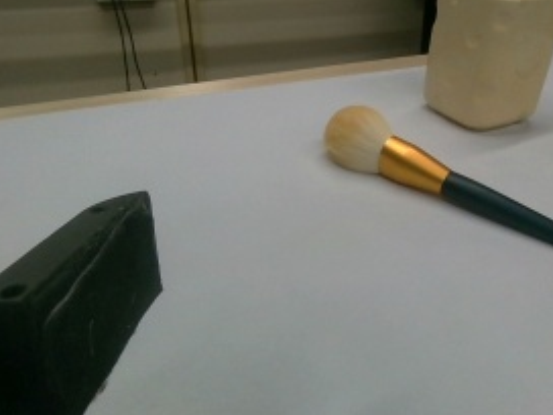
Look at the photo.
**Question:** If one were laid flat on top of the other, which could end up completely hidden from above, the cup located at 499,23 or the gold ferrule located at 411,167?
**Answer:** The gold ferrule.

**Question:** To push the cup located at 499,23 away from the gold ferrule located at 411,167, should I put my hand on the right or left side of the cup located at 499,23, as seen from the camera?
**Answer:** Left.

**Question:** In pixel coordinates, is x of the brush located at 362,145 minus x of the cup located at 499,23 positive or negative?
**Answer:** Negative.

